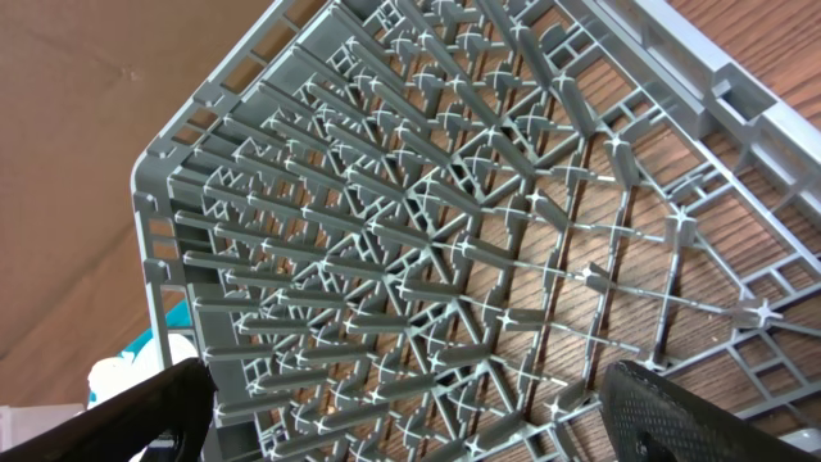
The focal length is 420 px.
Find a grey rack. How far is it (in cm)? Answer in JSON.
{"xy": [300, 188], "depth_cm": 46.6}
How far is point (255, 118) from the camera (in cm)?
49.2
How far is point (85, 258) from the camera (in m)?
0.699
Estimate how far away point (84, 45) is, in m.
0.427
